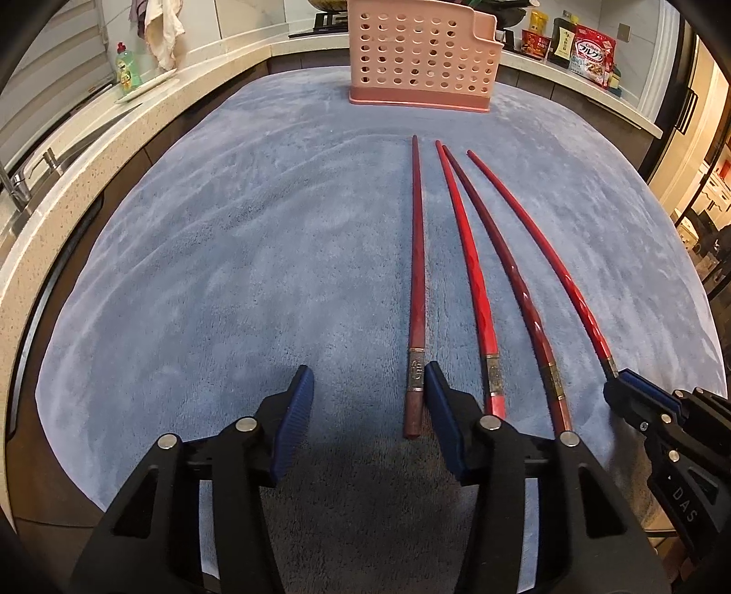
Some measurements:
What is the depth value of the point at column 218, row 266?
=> About 15.1 centimeters
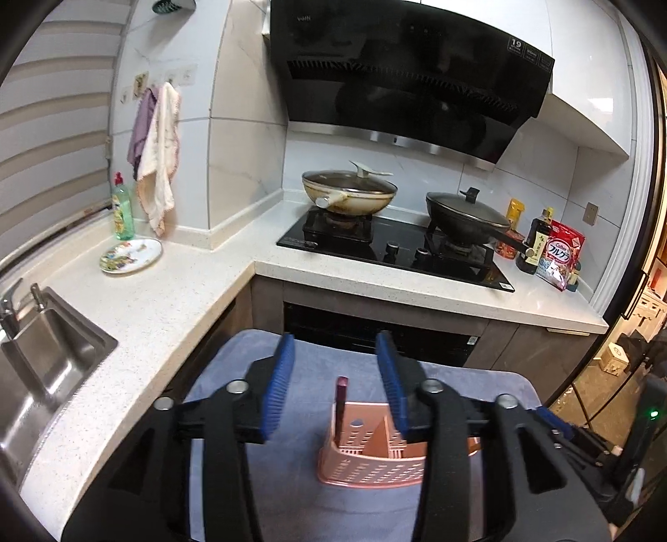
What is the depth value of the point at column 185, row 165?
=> About 54.8 centimeters
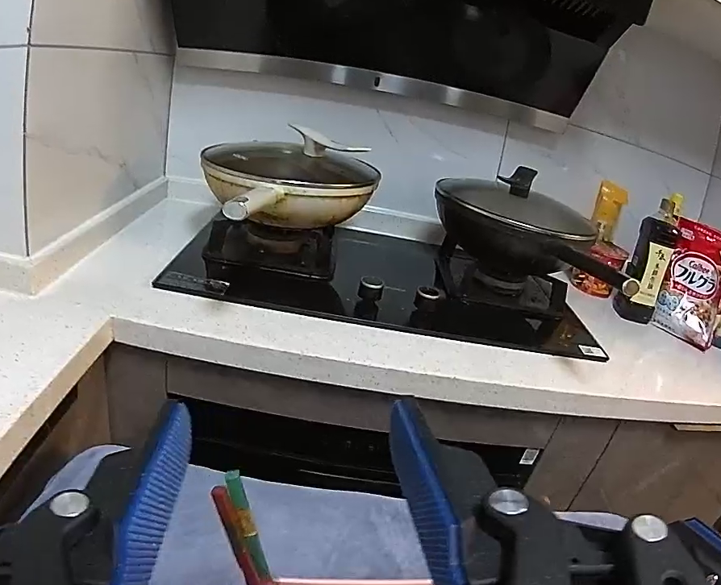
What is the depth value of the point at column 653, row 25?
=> About 94.4 centimeters
